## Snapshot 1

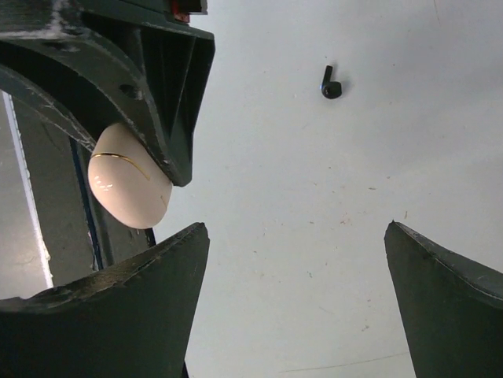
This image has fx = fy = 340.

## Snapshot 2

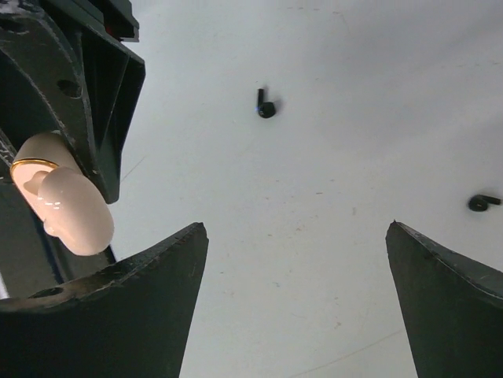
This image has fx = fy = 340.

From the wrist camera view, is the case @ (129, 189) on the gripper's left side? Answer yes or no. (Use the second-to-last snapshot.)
Yes.
